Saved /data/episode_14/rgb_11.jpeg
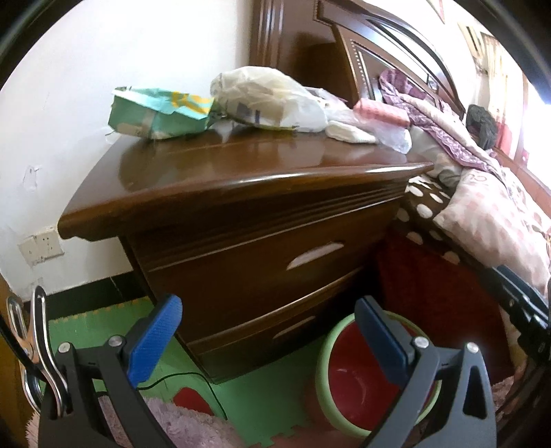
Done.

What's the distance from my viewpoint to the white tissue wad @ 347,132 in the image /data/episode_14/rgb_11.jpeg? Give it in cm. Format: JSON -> {"result_cm": 21.3}
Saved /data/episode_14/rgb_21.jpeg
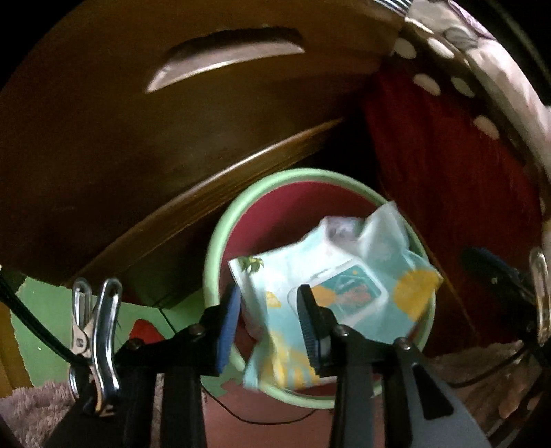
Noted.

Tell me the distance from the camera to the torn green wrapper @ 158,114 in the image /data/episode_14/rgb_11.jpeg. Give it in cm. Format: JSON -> {"result_cm": 16.3}
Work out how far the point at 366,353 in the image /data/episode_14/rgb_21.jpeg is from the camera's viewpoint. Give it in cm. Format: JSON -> {"result_cm": 6.5}
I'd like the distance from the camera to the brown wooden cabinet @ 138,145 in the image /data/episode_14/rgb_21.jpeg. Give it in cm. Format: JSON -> {"result_cm": 8.9}
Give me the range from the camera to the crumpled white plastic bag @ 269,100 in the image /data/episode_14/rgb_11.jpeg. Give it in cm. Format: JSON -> {"result_cm": 16.6}
